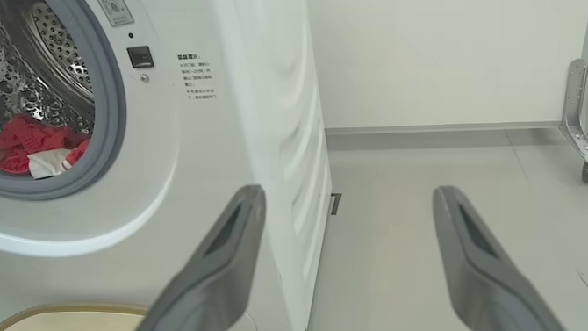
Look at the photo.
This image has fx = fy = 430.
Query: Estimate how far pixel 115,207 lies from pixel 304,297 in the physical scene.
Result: 11.4 inches.
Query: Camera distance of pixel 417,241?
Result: 31.4 inches.
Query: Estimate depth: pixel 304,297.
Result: 25.0 inches.
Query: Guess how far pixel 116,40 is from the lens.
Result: 17.1 inches.
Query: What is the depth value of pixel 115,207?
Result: 21.0 inches.
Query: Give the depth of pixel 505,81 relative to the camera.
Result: 37.0 inches.
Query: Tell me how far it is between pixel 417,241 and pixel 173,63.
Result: 22.3 inches.
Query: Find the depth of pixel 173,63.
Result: 16.4 inches.
